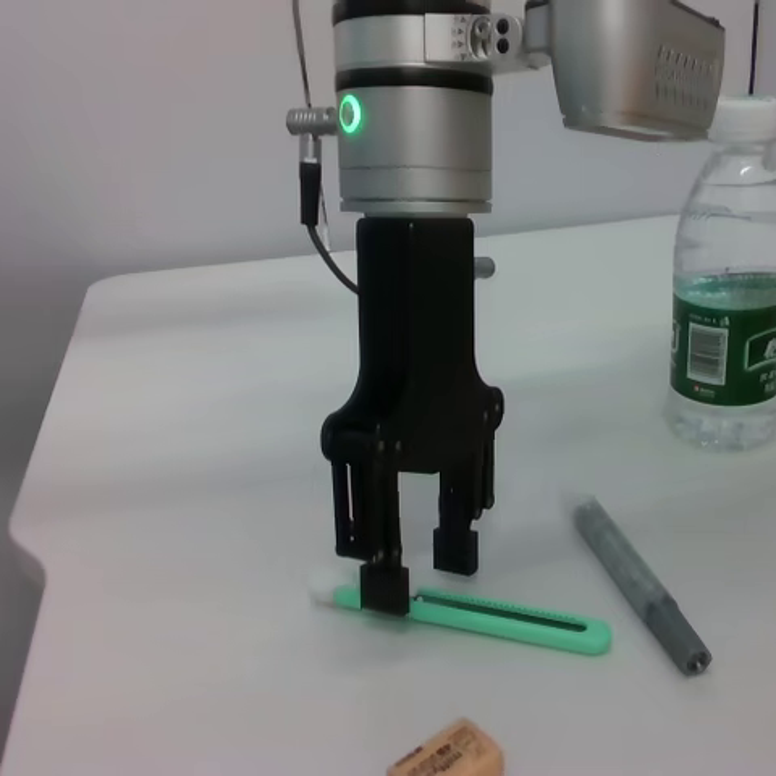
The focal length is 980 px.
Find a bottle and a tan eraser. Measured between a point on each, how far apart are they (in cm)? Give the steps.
Bottle: pixel (734, 241), depth ≈ 48.6 cm
Tan eraser: pixel (461, 750), depth ≈ 32.6 cm
Offset in the image plane ≈ 23.0 cm
Depth offset = 48.6 − 32.6 = 16.0 cm
Total distance = √(offset in the image plane² + depth offset²) = √(23.0² + 16.0²) = 28.0 cm
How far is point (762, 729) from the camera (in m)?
0.347
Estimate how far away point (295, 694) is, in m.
0.369
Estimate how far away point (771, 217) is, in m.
0.485
